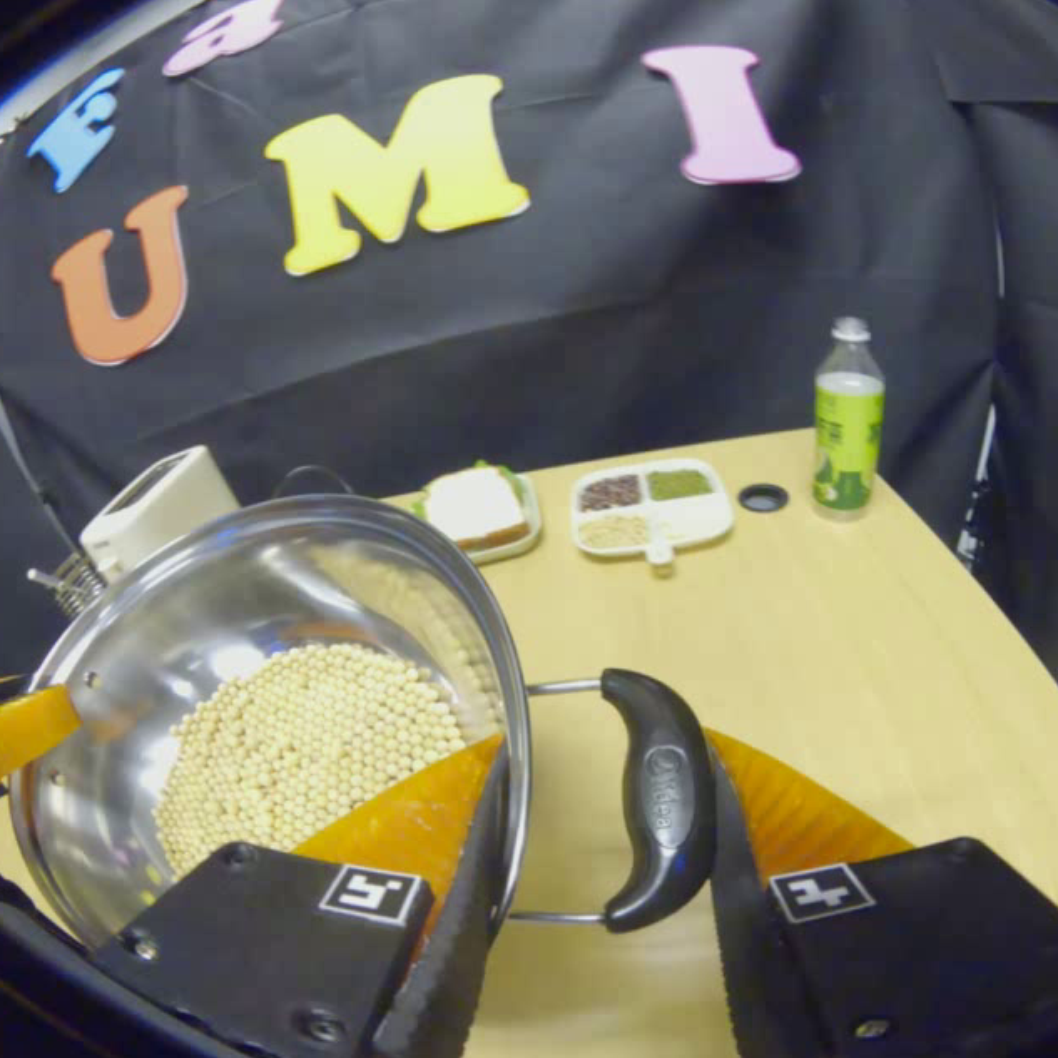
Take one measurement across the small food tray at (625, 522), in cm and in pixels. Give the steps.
True size ~ 16.7 cm
Opposite edges: (570, 526), (729, 501)
Apparent size = sqrt((729 - 570)**2 + (526 - 501)**2) = 161 px
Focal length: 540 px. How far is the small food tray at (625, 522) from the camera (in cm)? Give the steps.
Distance = focal length * true size / apparent size = 540 * 16.7 / 161 = 56.0 cm
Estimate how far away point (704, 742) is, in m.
0.118
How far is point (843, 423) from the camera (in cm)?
43.7
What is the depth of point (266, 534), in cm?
22.3
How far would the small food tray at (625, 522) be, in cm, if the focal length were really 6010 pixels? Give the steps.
Distance = focal length * true size / apparent size = 6010 * 16.7 / 161 = 623.4 cm
